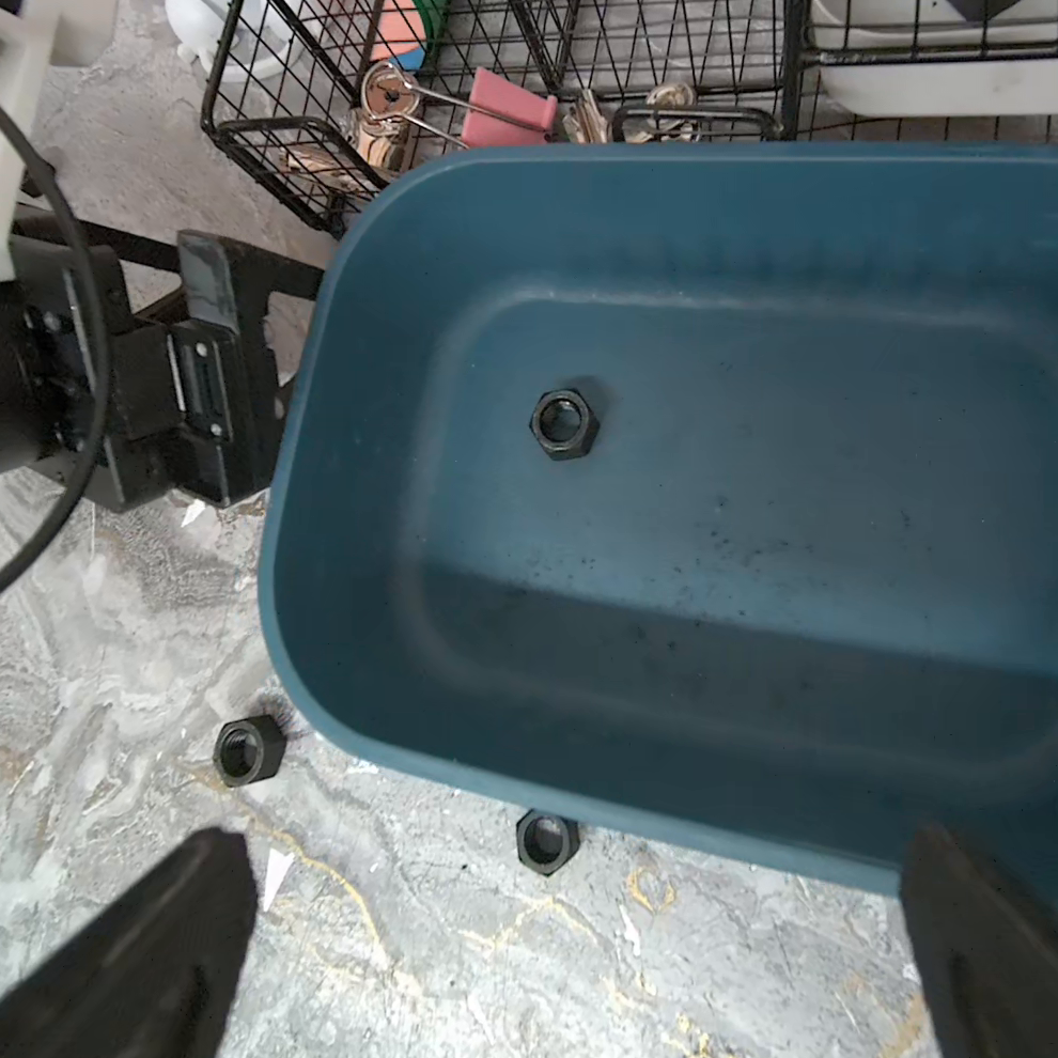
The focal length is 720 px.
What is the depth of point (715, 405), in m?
0.250
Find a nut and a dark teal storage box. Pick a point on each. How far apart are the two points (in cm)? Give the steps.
Nut: pixel (545, 840), depth ≈ 23.2 cm
Dark teal storage box: pixel (820, 513), depth ≈ 23.4 cm
Offset in the image plane ≈ 13.3 cm
Depth offset = 23.4 - 23.2 = 0.2 cm
Total distance = √(offset in the image plane² + depth offset²) = √(13.3² + 0.2²) = 13.3 cm
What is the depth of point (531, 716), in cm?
23.4
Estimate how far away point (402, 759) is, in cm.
18.3
